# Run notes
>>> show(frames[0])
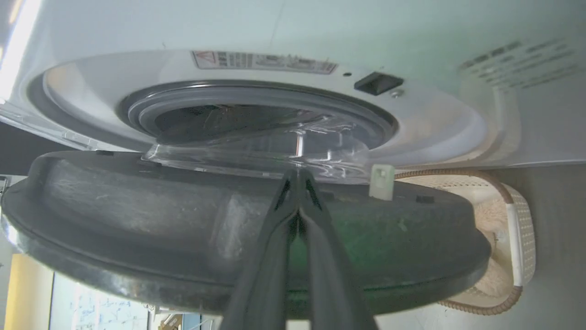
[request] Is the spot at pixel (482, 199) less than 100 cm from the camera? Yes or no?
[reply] Yes
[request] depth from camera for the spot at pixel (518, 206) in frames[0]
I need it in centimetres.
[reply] ~32 cm
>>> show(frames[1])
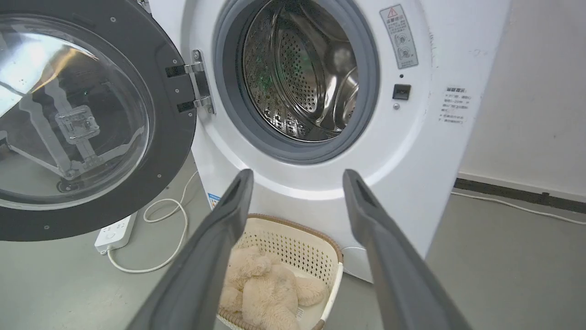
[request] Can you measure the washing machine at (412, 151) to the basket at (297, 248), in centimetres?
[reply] ~37 cm
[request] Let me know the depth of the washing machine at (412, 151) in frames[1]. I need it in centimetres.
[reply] ~34 cm
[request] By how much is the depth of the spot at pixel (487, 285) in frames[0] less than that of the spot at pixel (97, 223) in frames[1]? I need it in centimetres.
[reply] 7 cm
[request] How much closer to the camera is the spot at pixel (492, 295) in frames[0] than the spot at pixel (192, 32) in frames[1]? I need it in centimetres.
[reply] 10 cm
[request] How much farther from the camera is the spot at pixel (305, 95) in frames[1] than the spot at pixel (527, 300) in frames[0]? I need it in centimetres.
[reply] 40 cm
